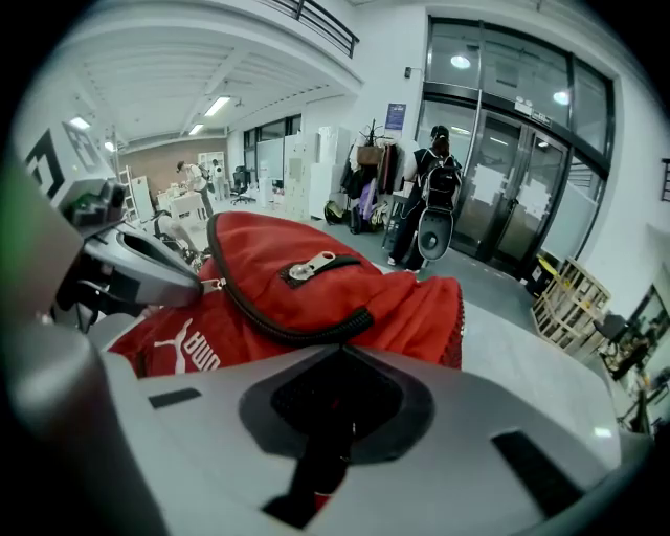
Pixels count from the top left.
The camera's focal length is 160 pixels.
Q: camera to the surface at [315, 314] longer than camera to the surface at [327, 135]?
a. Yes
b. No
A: b.
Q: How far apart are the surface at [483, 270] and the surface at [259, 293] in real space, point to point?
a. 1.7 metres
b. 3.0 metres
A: b.
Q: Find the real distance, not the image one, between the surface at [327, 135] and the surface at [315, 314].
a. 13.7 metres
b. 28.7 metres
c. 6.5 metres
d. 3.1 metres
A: d.
